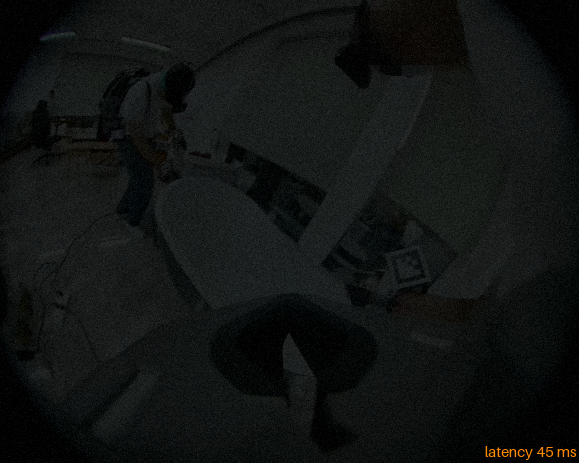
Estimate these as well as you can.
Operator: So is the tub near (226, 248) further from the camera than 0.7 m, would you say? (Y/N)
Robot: Y
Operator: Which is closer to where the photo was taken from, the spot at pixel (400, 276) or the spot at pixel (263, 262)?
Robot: spot at pixel (400, 276)
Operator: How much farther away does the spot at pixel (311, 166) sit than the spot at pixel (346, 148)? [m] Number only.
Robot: 0.150
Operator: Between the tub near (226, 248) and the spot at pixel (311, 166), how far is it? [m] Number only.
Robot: 0.930
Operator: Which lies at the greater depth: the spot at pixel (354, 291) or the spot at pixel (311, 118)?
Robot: spot at pixel (311, 118)
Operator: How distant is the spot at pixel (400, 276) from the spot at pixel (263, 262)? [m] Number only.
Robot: 0.925
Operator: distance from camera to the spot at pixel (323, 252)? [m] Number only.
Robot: 0.857
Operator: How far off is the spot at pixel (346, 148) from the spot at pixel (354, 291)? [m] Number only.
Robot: 0.940
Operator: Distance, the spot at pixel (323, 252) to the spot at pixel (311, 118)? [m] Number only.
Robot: 1.049
